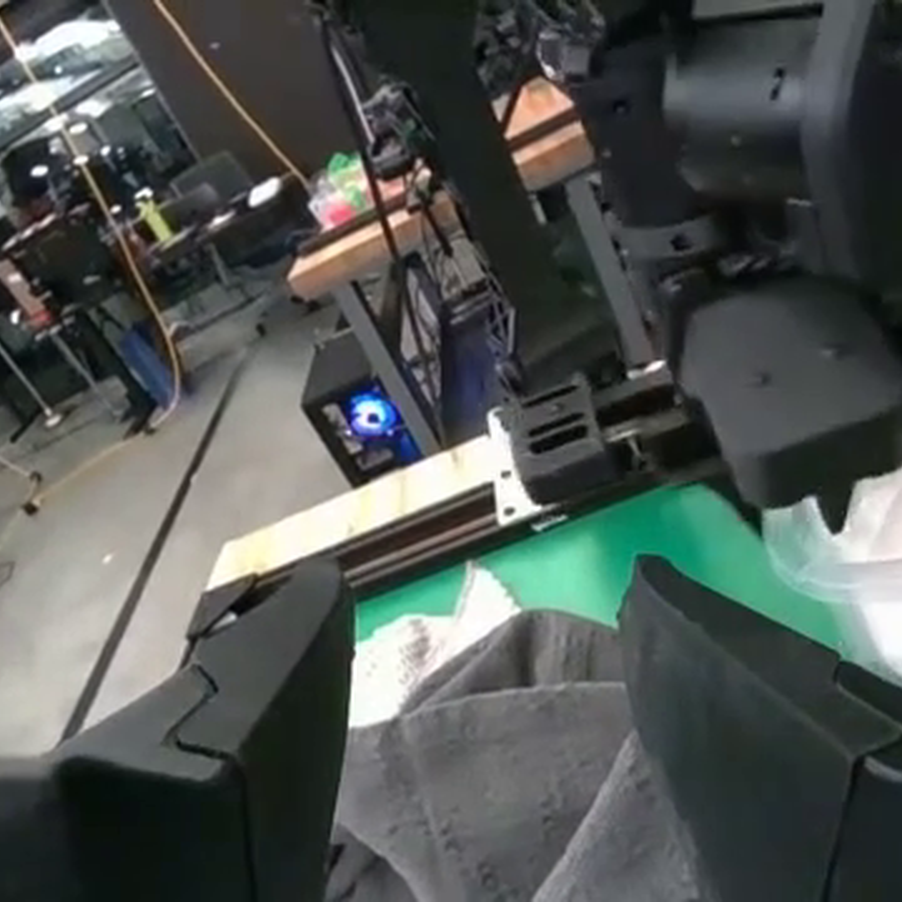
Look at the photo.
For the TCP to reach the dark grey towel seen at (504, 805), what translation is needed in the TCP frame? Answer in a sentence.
Reaching the dark grey towel seen at (504, 805) means the fingers travel 2.7 cm to the right, 18.3 cm down and 15.8 cm forward.
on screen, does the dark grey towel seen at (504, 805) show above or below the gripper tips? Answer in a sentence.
The dark grey towel seen at (504, 805) appears below the gripper tips in the picture.
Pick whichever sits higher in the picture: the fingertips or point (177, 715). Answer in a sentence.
The fingertips are higher in the picture.
